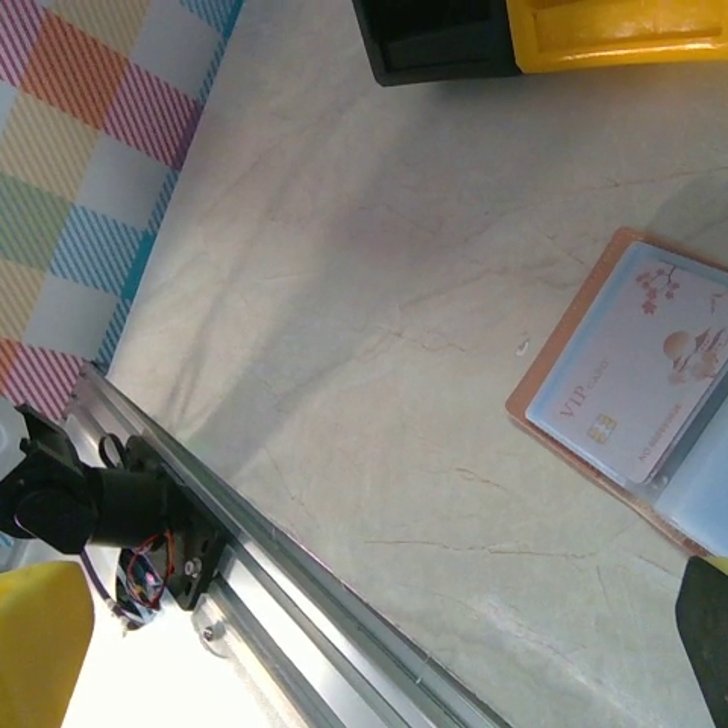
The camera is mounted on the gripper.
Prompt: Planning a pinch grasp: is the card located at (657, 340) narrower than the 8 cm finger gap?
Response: Yes.

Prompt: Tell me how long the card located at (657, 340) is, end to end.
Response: ~9.1 cm.

